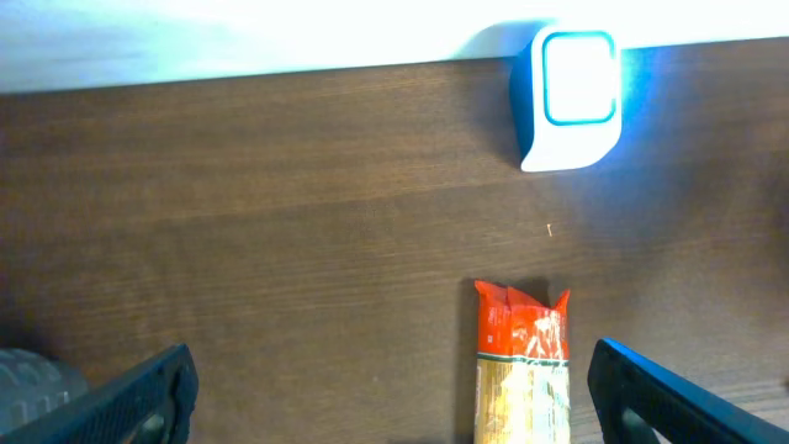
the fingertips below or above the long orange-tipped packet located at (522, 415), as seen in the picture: above
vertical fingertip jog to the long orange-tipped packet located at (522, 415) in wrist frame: down by 9.0 in
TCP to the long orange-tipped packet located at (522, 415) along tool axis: 6.5 in
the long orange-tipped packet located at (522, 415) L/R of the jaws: right
